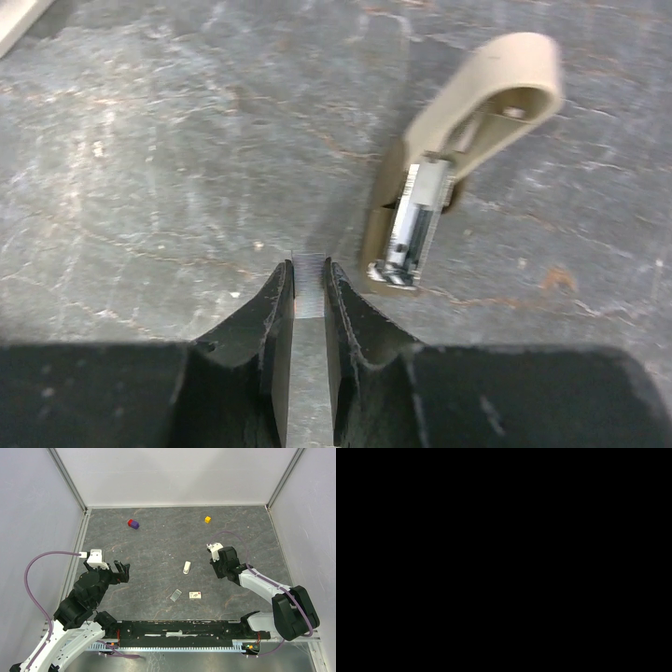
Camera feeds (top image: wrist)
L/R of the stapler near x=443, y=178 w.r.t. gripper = right
